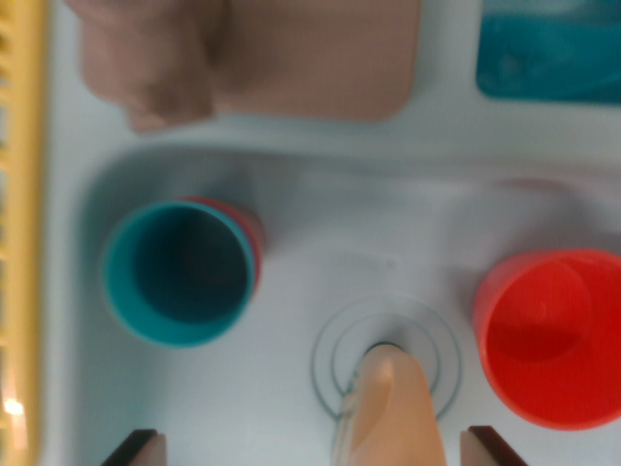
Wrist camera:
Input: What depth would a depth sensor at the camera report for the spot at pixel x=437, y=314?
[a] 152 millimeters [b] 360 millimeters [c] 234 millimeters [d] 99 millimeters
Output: c
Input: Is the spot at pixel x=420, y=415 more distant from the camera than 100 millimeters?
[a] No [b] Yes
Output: b
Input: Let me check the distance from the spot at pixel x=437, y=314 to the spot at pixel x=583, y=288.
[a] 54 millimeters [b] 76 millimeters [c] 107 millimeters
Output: a
